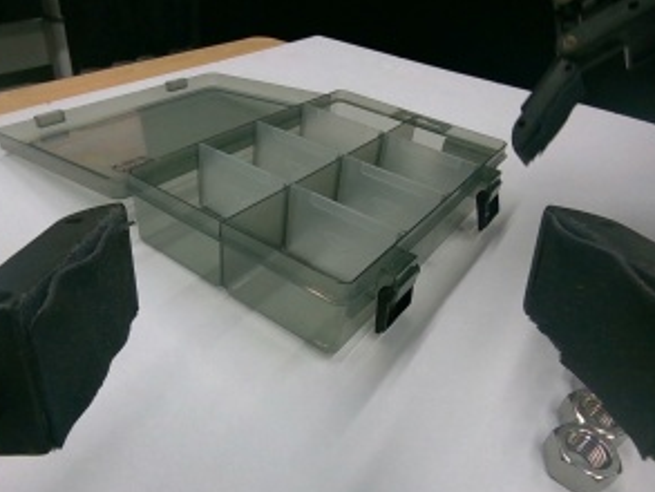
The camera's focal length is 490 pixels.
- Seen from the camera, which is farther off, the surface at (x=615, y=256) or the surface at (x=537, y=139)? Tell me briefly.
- That's the surface at (x=537, y=139).
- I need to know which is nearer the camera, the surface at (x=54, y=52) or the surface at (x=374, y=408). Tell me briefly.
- Pretty sure it's the surface at (x=374, y=408).
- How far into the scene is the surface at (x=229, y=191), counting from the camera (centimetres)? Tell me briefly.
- Roughly 26.7 cm.
